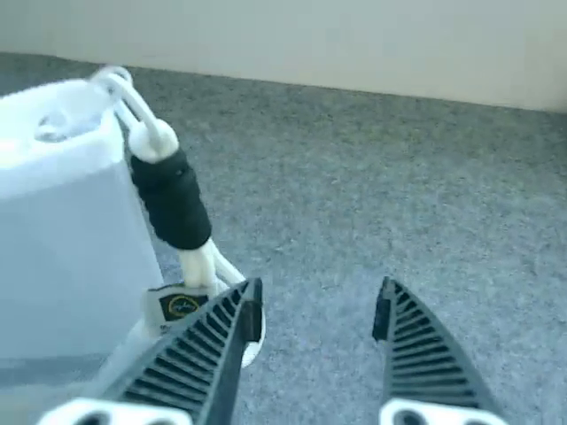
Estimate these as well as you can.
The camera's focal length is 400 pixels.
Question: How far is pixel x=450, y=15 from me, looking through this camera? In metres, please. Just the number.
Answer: 0.411

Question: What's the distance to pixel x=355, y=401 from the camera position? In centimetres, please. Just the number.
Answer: 25.6

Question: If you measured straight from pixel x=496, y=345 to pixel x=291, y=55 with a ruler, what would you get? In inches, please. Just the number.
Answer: 13.9

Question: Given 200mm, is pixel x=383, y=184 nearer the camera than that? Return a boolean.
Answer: False

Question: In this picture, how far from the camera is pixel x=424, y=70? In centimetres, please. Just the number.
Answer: 45.7

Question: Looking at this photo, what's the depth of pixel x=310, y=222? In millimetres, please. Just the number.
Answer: 345

